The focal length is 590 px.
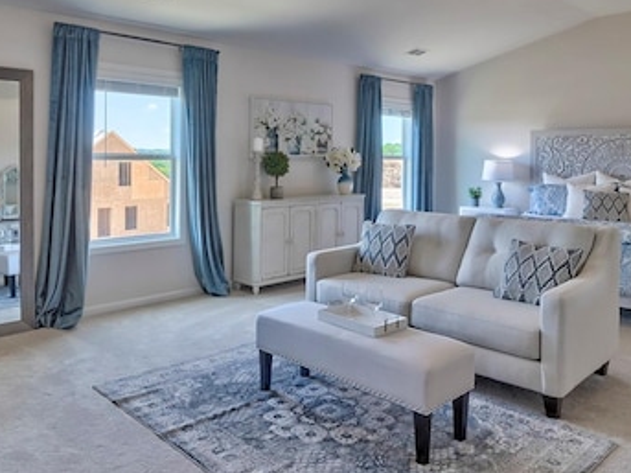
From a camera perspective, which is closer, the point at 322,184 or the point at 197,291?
the point at 197,291

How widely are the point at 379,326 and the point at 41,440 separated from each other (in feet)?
5.49

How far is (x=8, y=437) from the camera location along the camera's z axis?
274 cm

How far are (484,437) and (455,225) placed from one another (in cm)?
173

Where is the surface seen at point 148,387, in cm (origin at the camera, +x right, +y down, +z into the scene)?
(-96, 85, 334)

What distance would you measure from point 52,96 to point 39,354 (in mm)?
1939

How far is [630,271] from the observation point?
16.0 ft

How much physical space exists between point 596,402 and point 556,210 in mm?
3612

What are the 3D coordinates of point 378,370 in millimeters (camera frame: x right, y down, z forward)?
(270, 593, 2697)

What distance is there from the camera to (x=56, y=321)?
444 centimetres

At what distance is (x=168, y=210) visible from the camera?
17.9ft

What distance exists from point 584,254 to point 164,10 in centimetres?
349

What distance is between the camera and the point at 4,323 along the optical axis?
4.27 metres

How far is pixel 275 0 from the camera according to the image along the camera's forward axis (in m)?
4.71

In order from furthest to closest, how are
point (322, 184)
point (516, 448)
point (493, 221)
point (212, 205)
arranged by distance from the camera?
1. point (322, 184)
2. point (212, 205)
3. point (493, 221)
4. point (516, 448)

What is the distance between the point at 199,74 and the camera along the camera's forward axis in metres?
5.31

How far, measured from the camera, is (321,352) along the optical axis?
296cm

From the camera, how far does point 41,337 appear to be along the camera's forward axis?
4.22m

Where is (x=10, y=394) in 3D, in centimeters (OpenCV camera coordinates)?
(-170, 88, 321)

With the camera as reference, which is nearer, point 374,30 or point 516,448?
point 516,448

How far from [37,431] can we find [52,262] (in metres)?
1.92

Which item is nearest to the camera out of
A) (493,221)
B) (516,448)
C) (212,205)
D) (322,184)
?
(516,448)

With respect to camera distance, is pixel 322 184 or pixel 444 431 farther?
pixel 322 184
